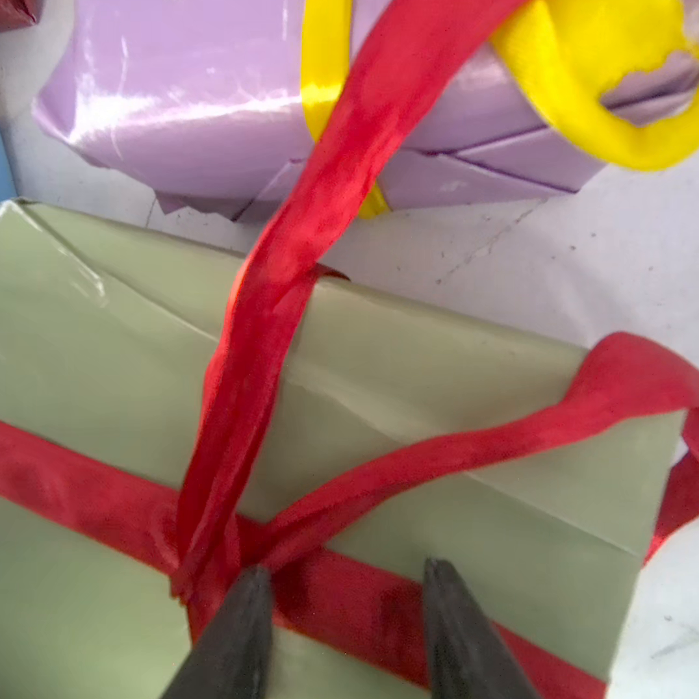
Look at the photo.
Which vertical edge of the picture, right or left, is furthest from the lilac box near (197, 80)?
Right.
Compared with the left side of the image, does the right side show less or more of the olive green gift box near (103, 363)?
Less.
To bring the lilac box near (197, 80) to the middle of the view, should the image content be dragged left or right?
Right.
